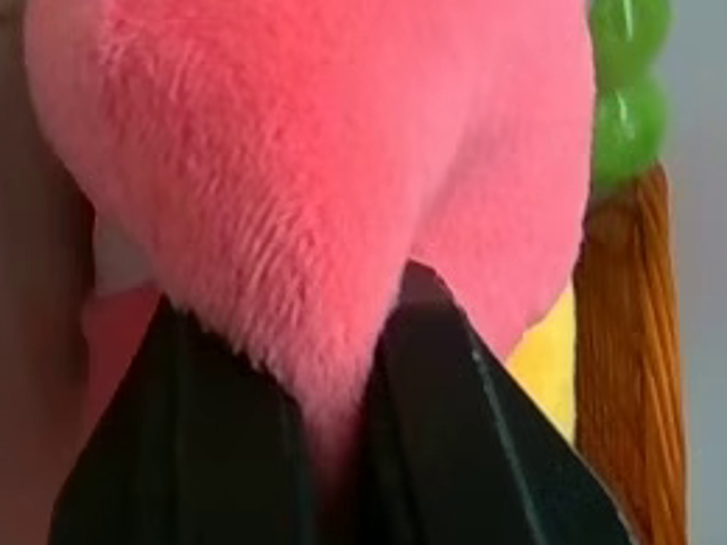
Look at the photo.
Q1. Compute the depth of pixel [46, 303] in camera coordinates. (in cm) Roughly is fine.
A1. 12 cm

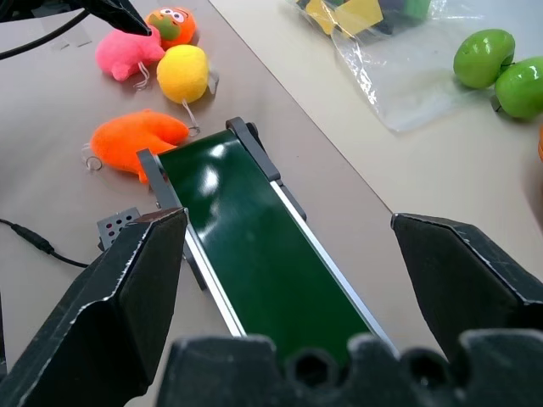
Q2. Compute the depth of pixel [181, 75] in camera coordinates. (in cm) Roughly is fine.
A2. 42 cm

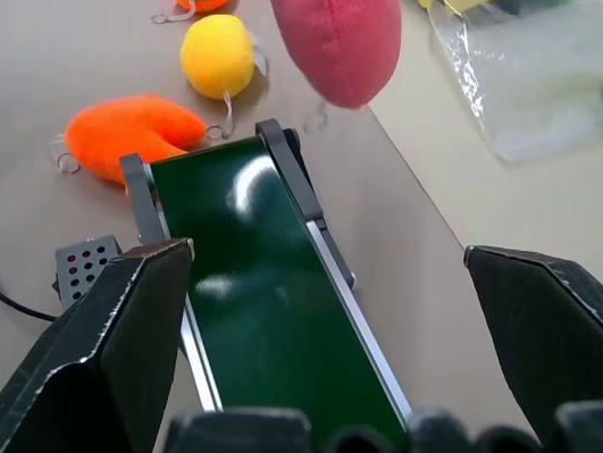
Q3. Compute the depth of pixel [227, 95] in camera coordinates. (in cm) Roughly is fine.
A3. 41 cm

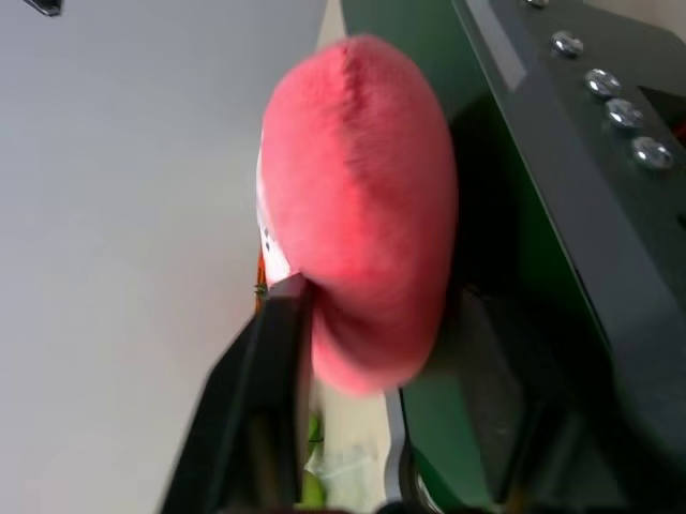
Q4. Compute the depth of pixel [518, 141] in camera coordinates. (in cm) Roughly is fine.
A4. 9 cm

